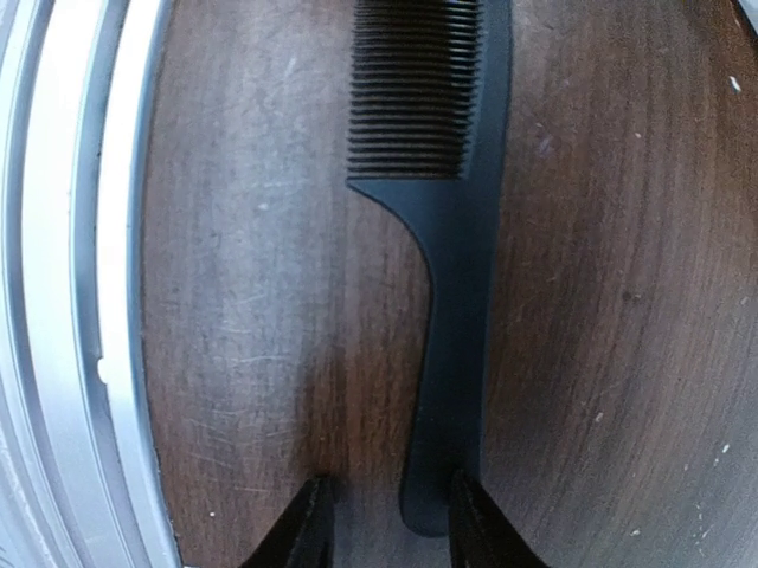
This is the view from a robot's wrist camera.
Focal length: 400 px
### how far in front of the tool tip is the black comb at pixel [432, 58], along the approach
26 millimeters.

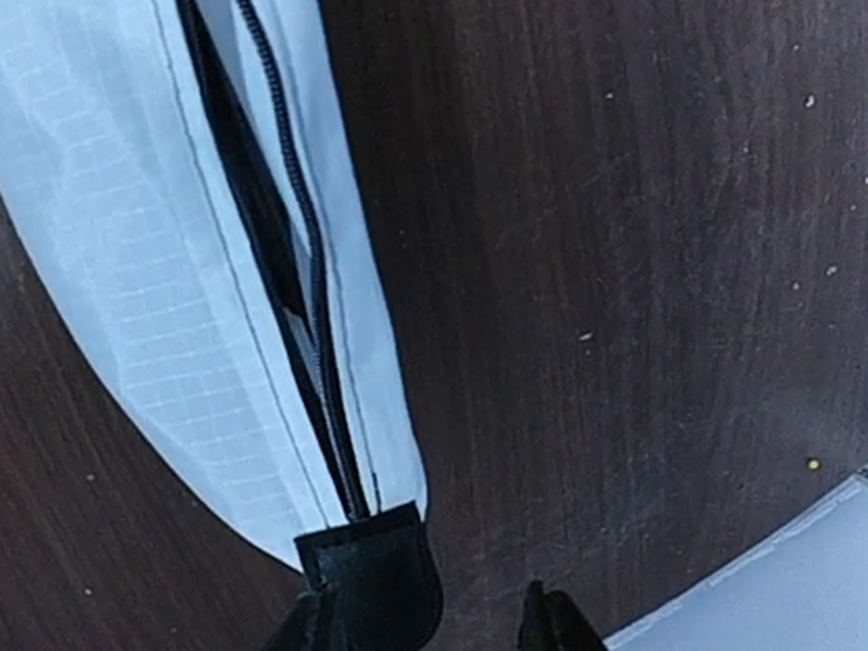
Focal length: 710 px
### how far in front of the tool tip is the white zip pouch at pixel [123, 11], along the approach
62 millimeters.

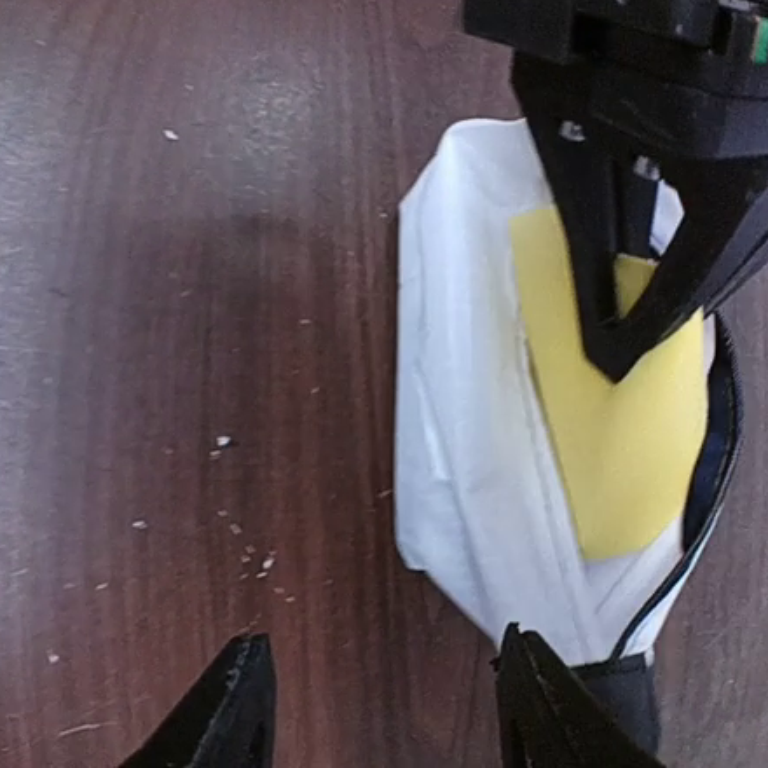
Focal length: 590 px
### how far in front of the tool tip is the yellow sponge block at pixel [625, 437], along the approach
54 millimeters.

